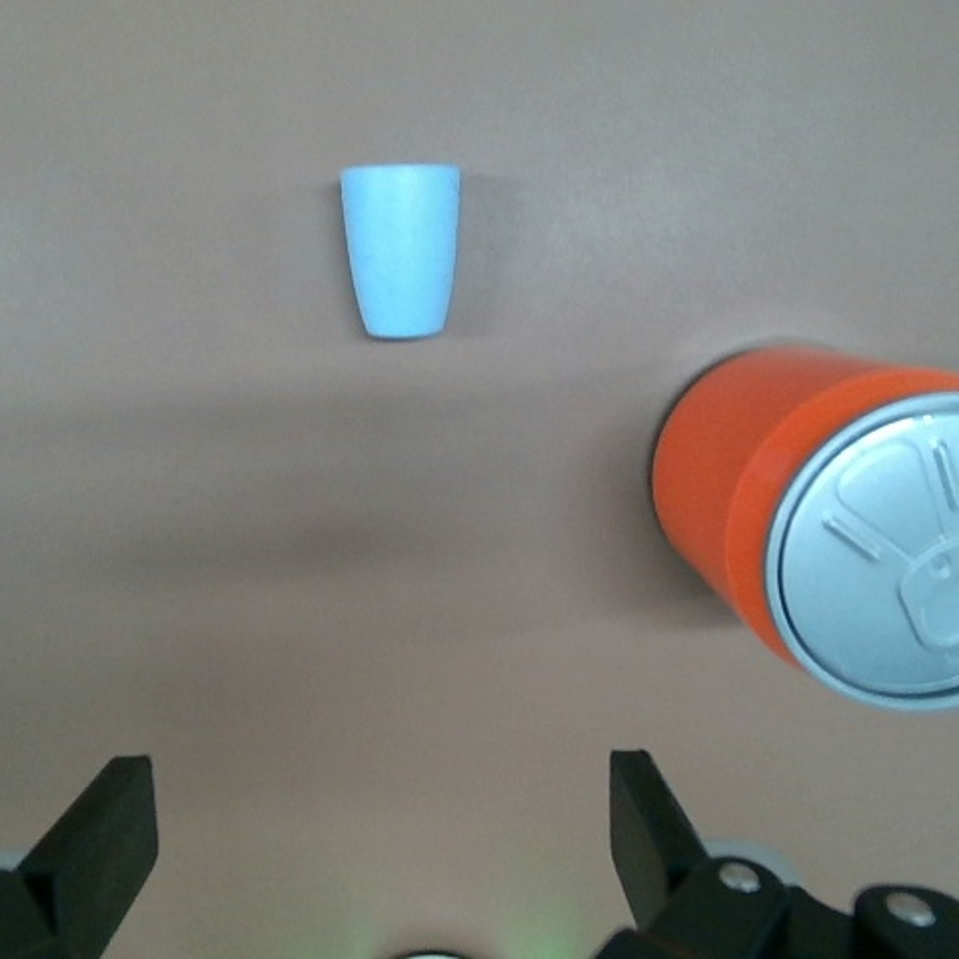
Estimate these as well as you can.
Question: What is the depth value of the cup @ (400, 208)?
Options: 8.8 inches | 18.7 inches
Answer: 18.7 inches

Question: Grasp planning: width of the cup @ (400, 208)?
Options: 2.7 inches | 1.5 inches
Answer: 2.7 inches

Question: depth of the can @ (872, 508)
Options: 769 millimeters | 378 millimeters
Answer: 378 millimeters

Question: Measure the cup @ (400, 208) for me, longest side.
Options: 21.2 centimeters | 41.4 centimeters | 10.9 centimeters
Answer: 10.9 centimeters

